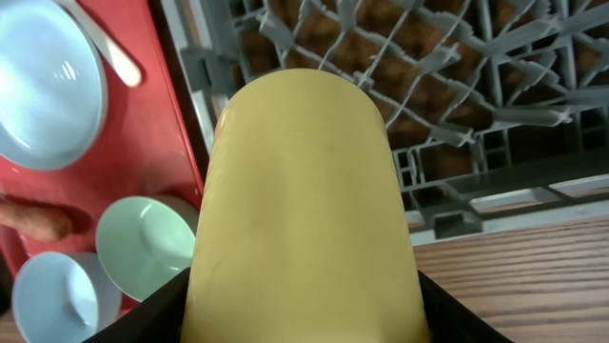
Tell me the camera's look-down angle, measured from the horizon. 74°
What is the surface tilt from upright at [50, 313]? 16°
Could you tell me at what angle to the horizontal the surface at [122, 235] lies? 65°
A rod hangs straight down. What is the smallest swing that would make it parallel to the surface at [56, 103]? 88°
